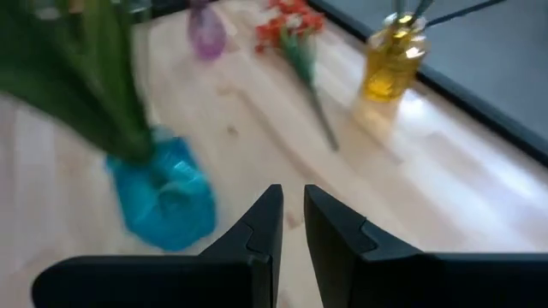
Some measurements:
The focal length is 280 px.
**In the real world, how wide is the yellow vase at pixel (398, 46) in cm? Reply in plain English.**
It measures about 6.5 cm.

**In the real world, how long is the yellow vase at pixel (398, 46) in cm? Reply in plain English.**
Best guess, 10.4 cm.

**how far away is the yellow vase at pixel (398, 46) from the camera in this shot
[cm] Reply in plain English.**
32.7 cm, roughly.

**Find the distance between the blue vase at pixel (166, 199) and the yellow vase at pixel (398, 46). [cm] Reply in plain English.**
Around 30.4 cm.

